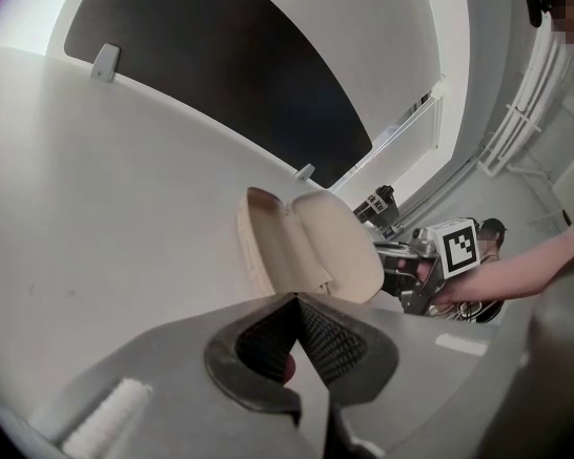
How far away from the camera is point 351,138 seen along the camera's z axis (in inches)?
16.26

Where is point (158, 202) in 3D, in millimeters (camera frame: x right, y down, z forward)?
(-115, -23, 121)

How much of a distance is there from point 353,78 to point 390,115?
1.145 ft

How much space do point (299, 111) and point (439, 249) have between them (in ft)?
1.24

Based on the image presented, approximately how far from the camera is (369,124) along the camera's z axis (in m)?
0.62

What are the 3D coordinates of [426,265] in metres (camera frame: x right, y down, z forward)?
(0.192, 0.053, 0.174)

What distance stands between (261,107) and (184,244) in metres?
0.31

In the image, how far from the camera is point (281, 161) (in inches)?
16.62

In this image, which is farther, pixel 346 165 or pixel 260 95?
pixel 346 165

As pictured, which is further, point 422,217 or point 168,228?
point 422,217

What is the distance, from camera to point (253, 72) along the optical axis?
8.38 inches

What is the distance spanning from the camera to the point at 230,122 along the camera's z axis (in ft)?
0.93

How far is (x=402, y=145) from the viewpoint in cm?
87.9

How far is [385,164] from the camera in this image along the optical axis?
990 millimetres

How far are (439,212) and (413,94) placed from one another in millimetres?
2432

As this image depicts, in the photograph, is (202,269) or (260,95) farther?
(260,95)

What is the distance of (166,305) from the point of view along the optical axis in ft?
0.29

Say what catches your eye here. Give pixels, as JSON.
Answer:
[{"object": "case", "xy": [312, 243]}]
